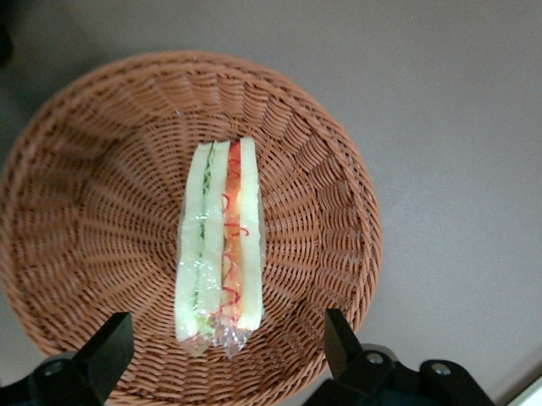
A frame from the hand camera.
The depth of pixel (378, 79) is 28.6cm.
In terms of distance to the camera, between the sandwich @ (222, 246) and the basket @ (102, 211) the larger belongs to the basket.
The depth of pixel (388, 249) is 31.4cm.
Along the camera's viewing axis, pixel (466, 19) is 28.1cm out.
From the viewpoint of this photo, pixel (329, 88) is 28.5cm away.
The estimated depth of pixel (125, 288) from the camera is 29.4cm.
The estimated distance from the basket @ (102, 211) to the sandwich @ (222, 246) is 14.2cm.
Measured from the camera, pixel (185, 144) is 27.4cm away.
